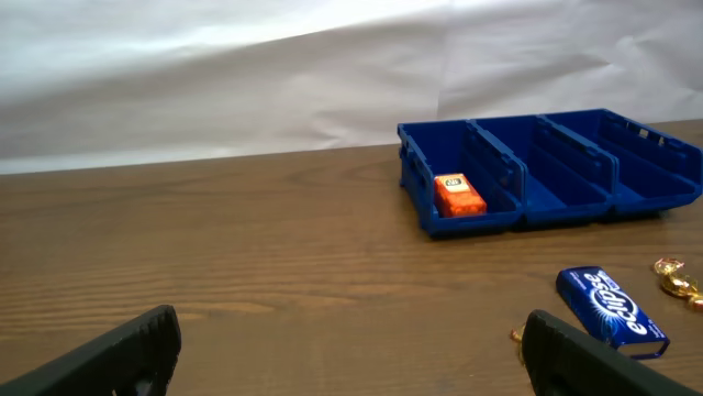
The orange candy box located at (459, 197) — how far ahead of the fingertips along the approach axis? Reply in plain English.
Moving straight along its axis, the tool tip reaches the level of the orange candy box located at (459, 197) after 28.4 cm.
Looking at the image, how far left or right of the fingertips is the orange candy box located at (459, 197)? Reply in plain English.
Relative to the jaws, the side-to-side position of the orange candy box located at (459, 197) is 10.7 cm right.
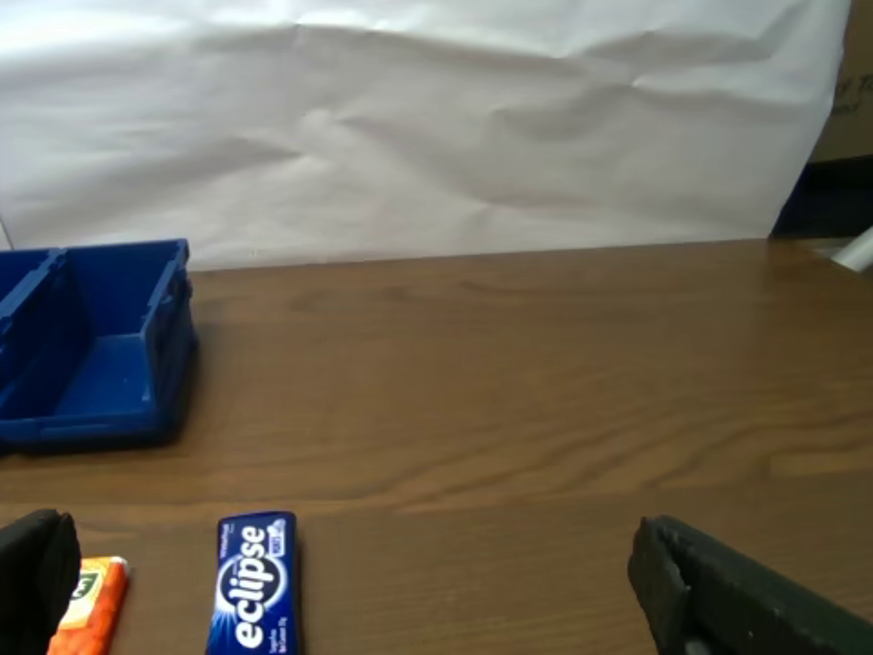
The blue pack located at (257, 583) — how far ahead of the fingertips along the approach axis? Reply in plain English.
Moving straight along its axis, the tool tip reaches the level of the blue pack located at (257, 583) after 10.3 cm.
Looking at the image, how far left or right of the fingertips is the blue pack located at (257, 583)? Reply in plain English.
Relative to the jaws, the side-to-side position of the blue pack located at (257, 583) is 4.7 cm left.
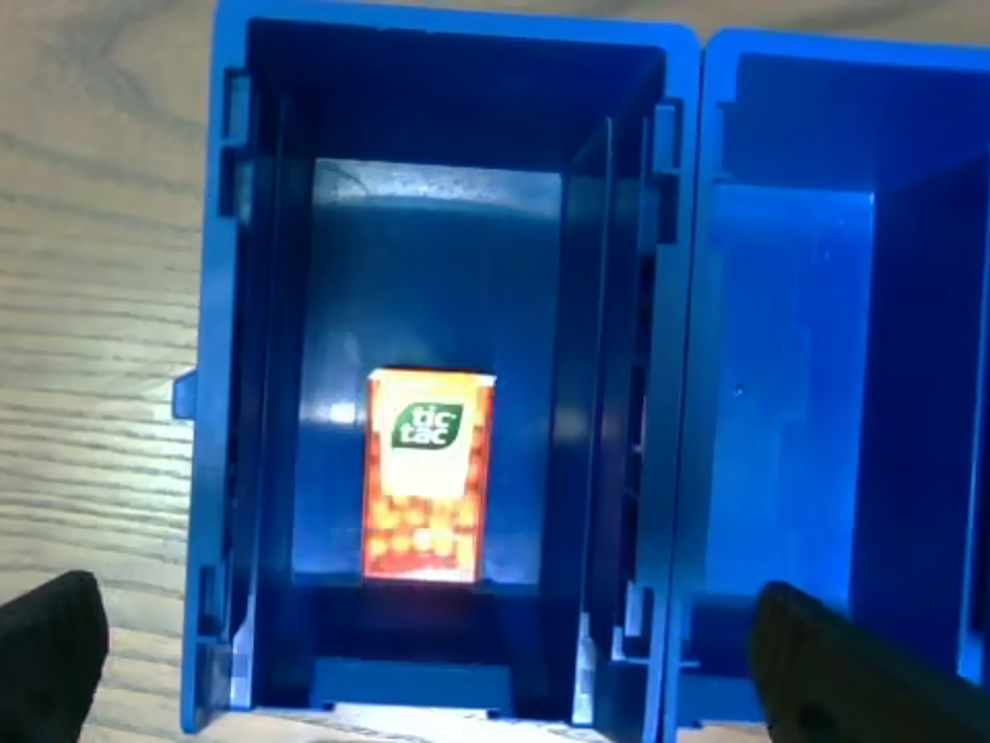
The blue tray located at (240, 413) — how far ahead of the fingertips along the approach axis? Reply in plain English.
Moving straight along its axis, the tool tip reaches the level of the blue tray located at (240, 413) after 4.9 cm.
Looking at the image, how far left or right of the fingertips is the blue tray located at (240, 413)? Reply in plain English.
Relative to the jaws, the side-to-side position of the blue tray located at (240, 413) is 4.0 cm left.
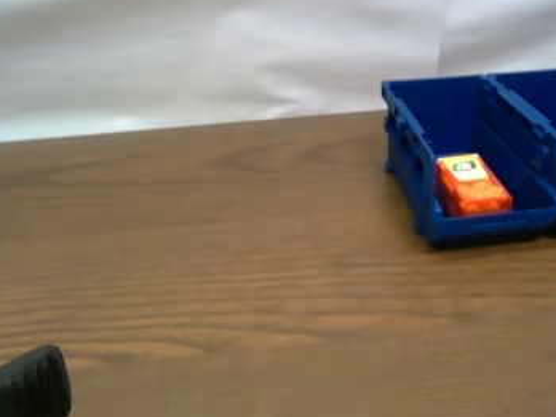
The blue three-compartment tray located at (478, 229) — how far ahead of the fingertips along the approach axis? Reply in plain English.
Moving straight along its axis, the tool tip reaches the level of the blue three-compartment tray located at (478, 229) after 26.1 cm.
Looking at the image, how far left or right of the fingertips is the blue three-compartment tray located at (478, 229)? Reply in plain English.
Relative to the jaws, the side-to-side position of the blue three-compartment tray located at (478, 229) is 10.8 cm right.
